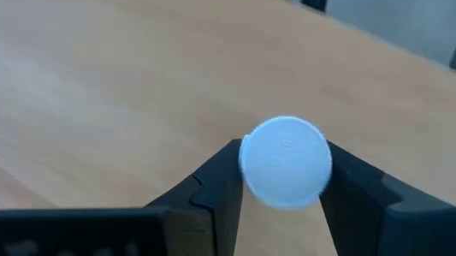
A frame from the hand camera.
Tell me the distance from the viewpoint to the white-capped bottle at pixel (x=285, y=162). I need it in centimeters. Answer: ~8.2 centimeters
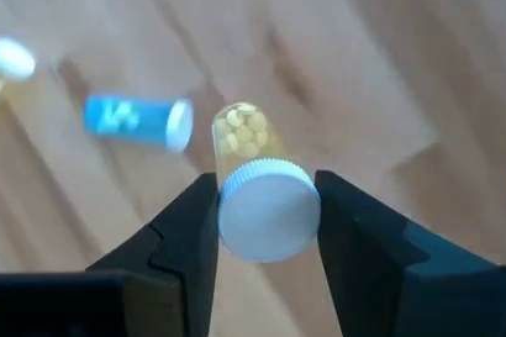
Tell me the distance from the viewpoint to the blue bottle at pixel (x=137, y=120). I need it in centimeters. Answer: ~24.0 centimeters
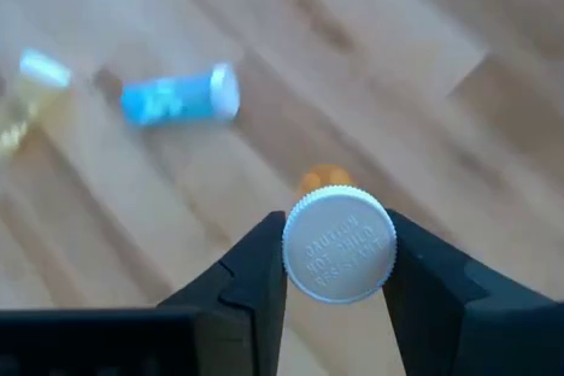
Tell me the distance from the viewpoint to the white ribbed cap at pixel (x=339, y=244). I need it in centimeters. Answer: ~8.9 centimeters
